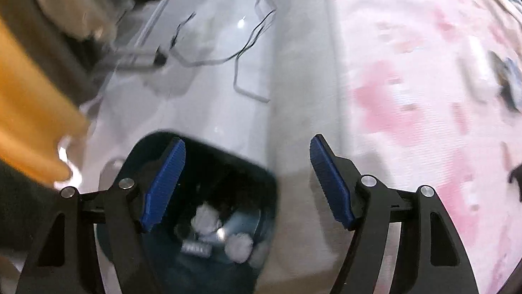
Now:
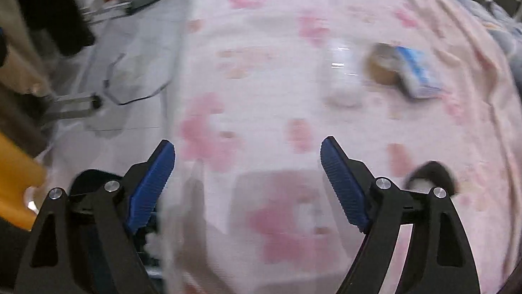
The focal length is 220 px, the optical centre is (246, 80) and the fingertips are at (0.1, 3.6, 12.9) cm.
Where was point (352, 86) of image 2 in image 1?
[491, 84]
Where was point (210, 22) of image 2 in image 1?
out of view
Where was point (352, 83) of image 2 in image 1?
[490, 80]
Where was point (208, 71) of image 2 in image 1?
[370, 39]
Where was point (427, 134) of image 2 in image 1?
[519, 142]
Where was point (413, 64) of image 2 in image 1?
[517, 77]
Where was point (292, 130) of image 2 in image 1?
[456, 113]
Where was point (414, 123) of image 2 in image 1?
[512, 131]
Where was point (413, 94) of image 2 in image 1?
[515, 104]
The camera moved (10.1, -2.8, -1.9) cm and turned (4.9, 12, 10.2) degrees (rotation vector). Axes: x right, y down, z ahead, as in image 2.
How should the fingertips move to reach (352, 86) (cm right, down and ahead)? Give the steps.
Match in image 1: (491, 84)
Lens distortion: too large to triangulate
Depth by eye ≈ 15.8 cm
Right of the camera ≈ 8.2 cm
Down from the camera ≈ 0.5 cm
From the fingertips = (right, down, depth) − fingertips = (8.2, 0.5, 15.8) − (0.1, 3.6, 12.9) = (8.1, -3.1, 2.9) cm
Would the fingertips close on that exact spot? no
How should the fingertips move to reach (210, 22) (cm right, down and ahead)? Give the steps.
Match in image 1: out of view, so can't triangulate
Depth by eye ≈ 26.1 cm
Right of the camera ≈ -4.5 cm
Down from the camera ≈ -7.1 cm
From the fingertips = (right, down, depth) − fingertips = (-4.5, -7.1, 26.1) − (0.1, 3.6, 12.9) = (-4.6, -10.7, 13.2) cm
Would the fingertips close on that exact spot? no
